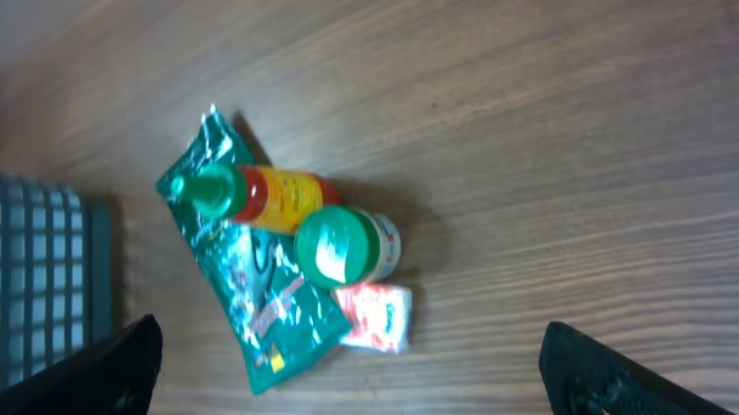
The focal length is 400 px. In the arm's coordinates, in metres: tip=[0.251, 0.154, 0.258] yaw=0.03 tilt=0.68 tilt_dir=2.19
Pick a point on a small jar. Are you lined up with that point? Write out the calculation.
Small jar: at (347, 239)
Going straight down, the gripper lands at: (481, 272)
Error right in the image ~ -0.087 m
Error up in the image ~ 0.028 m
Image right, in the arm's axes = (cos(yaw), sin(yaw)) = (cos(0.03), sin(0.03)) = (1.000, 0.030)
Image up, in the arm's axes = (-sin(yaw), cos(yaw)) = (-0.030, 1.000)
Move = error right * image right + error up * image up = -0.087 * (1.000, 0.030) + 0.028 * (-0.030, 1.000) = (-0.088, 0.025) m
Goal = tip + move = (0.251, 0.154) + (-0.088, 0.025) = (0.163, 0.179) m
Length of the move = sqrt((-0.088)**2 + 0.025**2) = 0.091 m
Lined up (within 0.02 m)? 0.091 >= 0.02, so no
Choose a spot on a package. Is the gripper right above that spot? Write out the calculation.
Package: at (374, 303)
Going straight down, the gripper lands at: (481, 272)
Error right in the image ~ -0.088 m
Error up in the image ~ -0.028 m
Image right, in the arm's axes = (cos(yaw), sin(yaw)) = (cos(0.03), sin(0.03)) = (1.000, 0.030)
Image up, in the arm's axes = (-sin(yaw), cos(yaw)) = (-0.030, 1.000)
Move = error right * image right + error up * image up = -0.088 * (1.000, 0.030) + (-0.028) * (-0.030, 1.000) = (-0.087, -0.031) m
Goal = tip + move = (0.251, 0.154) + (-0.087, -0.031) = (0.164, 0.123) m
Length of the move = sqrt((-0.087)**2 + (-0.031)**2) = 0.092 m
Lined up (within 0.02 m)? 0.092 >= 0.02, so no
